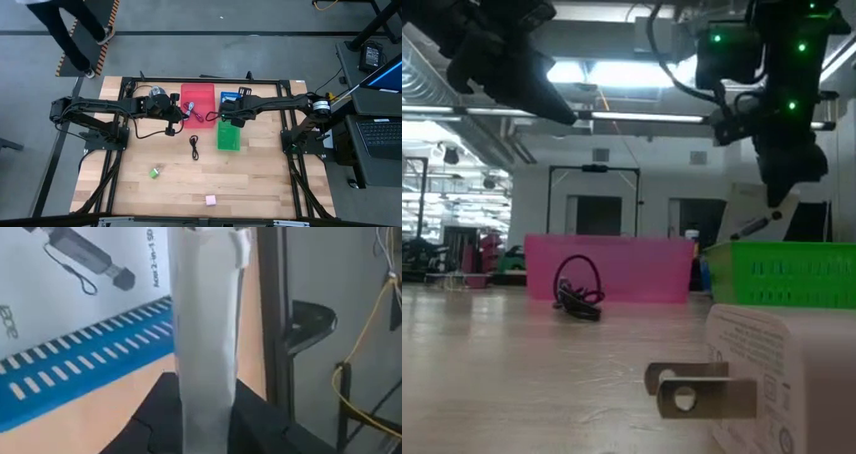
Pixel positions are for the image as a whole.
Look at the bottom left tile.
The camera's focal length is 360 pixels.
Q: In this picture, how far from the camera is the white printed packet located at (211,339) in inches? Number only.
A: 3.0
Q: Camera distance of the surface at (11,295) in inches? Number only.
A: 6.2
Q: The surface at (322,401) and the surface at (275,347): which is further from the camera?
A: surface at (322,401)
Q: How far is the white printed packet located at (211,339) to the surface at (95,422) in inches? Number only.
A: 7.4
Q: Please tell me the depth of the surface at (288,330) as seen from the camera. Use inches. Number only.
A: 13.8
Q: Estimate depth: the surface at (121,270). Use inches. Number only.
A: 7.9
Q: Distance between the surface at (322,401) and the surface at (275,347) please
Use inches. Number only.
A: 94.8
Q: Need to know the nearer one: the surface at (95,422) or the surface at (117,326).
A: surface at (117,326)
